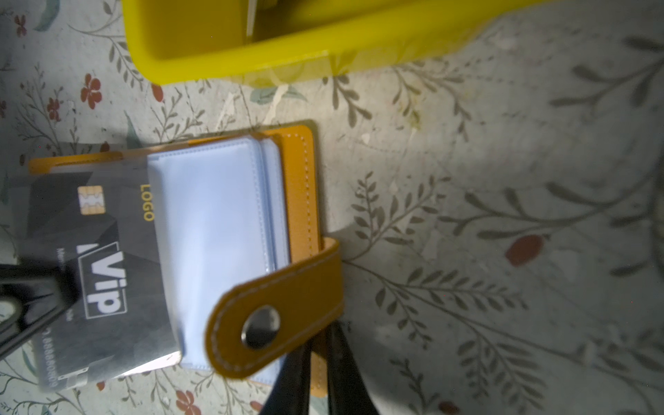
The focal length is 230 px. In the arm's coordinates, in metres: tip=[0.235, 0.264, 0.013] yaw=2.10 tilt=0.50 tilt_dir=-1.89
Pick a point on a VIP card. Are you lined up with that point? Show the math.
VIP card: pixel (100, 273)
Spot straight below the gripper: (318, 335)
Gap right in the picture: about -0.091 m
Gap up in the picture: about 0.021 m
Picture right, in the arm's axes = (cos(yaw), sin(yaw)) = (cos(2.10), sin(2.10)) = (-0.505, 0.863)
Picture up, in the arm's axes = (-sin(yaw), cos(yaw)) = (-0.863, -0.505)
Move = gap right * picture right + gap up * picture up = -0.091 * (-0.505, 0.863) + 0.021 * (-0.863, -0.505) = (0.028, -0.089) m
Target = tip + move = (0.235, 0.264) + (0.028, -0.089) = (0.263, 0.175) m
Length of the move = sqrt(0.028^2 + (-0.089)^2) = 0.093 m
Lined up (within 0.02 m)? 0.093 >= 0.02, so no
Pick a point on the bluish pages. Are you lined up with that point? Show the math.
Bluish pages: pixel (212, 233)
Spot straight below the gripper: (318, 335)
Gap right in the picture: about -0.044 m
Gap up in the picture: about 0.037 m
Picture right, in the arm's axes = (cos(yaw), sin(yaw)) = (cos(2.10), sin(2.10)) = (-0.505, 0.863)
Picture up, in the arm's axes = (-sin(yaw), cos(yaw)) = (-0.863, -0.505)
Move = gap right * picture right + gap up * picture up = -0.044 * (-0.505, 0.863) + 0.037 * (-0.863, -0.505) = (-0.010, -0.057) m
Target = tip + move = (0.235, 0.264) + (-0.010, -0.057) = (0.225, 0.207) m
Length of the move = sqrt((-0.010)^2 + (-0.057)^2) = 0.058 m
Lined up (within 0.02 m)? 0.058 >= 0.02, so no
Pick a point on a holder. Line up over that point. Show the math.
Holder: pixel (302, 187)
Spot straight below the gripper: (318, 335)
Gap right in the picture: about -0.006 m
Gap up in the picture: about 0.056 m
Picture right, in the arm's axes = (cos(yaw), sin(yaw)) = (cos(2.10), sin(2.10)) = (-0.505, 0.863)
Picture up, in the arm's axes = (-sin(yaw), cos(yaw)) = (-0.863, -0.505)
Move = gap right * picture right + gap up * picture up = -0.006 * (-0.505, 0.863) + 0.056 * (-0.863, -0.505) = (-0.045, -0.033) m
Target = tip + move = (0.235, 0.264) + (-0.045, -0.033) = (0.190, 0.231) m
Length of the move = sqrt((-0.045)^2 + (-0.033)^2) = 0.056 m
Lined up to begin with (within 0.02 m)? 0.056 >= 0.02, so no
